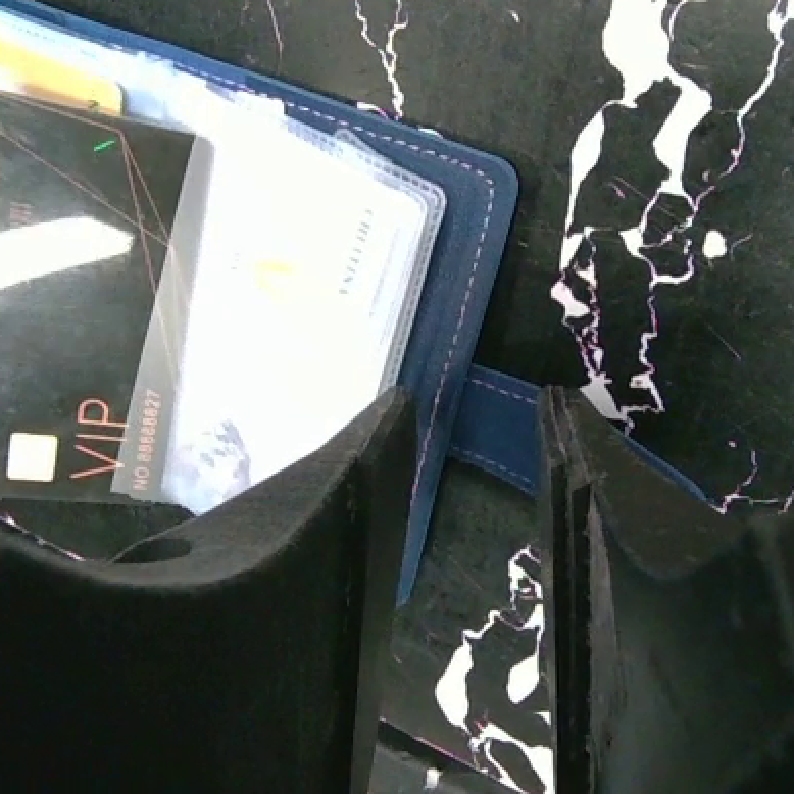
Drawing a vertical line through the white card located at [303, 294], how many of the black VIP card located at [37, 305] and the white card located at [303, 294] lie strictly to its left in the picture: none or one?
One.
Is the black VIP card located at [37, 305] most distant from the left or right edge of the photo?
Right.
